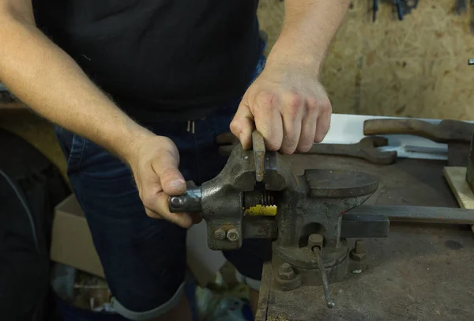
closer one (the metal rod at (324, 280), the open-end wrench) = The metal rod.
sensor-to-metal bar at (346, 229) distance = 0.99m.
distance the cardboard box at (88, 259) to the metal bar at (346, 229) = 0.88m.
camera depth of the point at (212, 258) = 1.77m.
